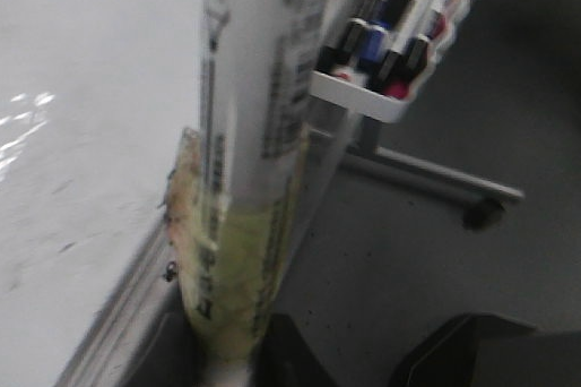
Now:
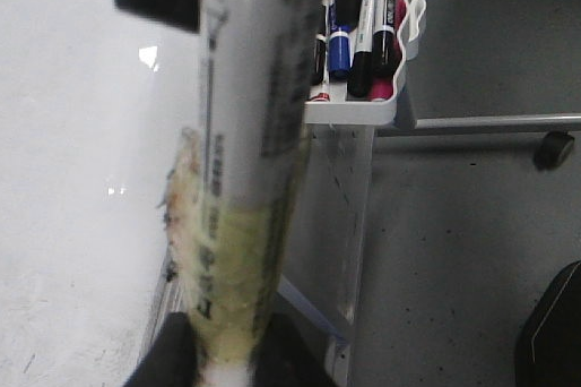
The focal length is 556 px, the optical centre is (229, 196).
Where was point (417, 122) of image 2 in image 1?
[378, 149]
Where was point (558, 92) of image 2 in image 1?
[504, 166]
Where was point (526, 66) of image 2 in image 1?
[485, 133]
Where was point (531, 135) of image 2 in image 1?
[470, 194]
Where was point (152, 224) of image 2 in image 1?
hidden
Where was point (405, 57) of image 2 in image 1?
[427, 70]
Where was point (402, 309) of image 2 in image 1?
[307, 309]
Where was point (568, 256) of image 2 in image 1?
[463, 309]
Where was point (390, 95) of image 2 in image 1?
[402, 97]
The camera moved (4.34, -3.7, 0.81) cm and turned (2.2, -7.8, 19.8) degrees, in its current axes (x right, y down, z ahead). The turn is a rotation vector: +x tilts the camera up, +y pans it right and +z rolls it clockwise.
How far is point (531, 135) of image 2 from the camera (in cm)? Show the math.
In image 1: (470, 194)
Lens distortion: small
With the camera's turn undone = (470, 194) rotated by (-2.2, 7.8, -19.8) degrees = (551, 115)
Shift in x = 551 - 531 = 20 px
Pixels from centre = 551 - 229 = 322 px
Depth = (focal length * move right - pixels from centre * move ahead) / shift = (556 * 4.34 - 322 * 0.81) / 20 = (2413.04 - 260.82) / 20 = 2152.22 / 20 = 107.6 cm
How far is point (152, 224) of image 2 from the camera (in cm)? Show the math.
In image 1: hidden, so can't triangulate
Depth ~ 21.0 cm
